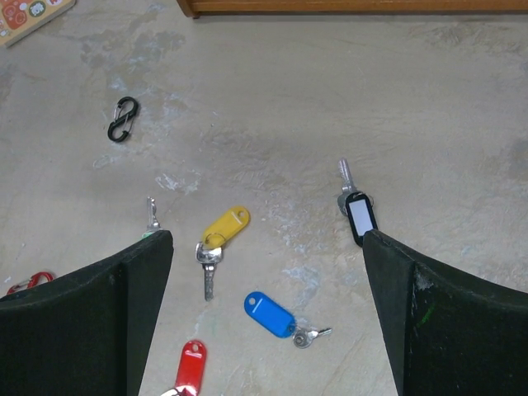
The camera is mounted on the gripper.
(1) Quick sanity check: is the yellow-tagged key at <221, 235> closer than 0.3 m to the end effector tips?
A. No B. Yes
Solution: B
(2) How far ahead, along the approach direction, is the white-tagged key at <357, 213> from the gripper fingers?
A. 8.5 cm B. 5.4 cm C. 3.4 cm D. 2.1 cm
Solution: A
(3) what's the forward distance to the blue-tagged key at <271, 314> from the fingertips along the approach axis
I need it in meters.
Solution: 0.016 m.
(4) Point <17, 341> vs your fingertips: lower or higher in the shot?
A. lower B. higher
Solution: A
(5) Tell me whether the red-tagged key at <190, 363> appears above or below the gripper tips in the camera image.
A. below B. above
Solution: A
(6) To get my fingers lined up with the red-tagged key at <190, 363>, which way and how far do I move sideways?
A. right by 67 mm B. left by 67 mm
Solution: B
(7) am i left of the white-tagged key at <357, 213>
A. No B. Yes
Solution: B
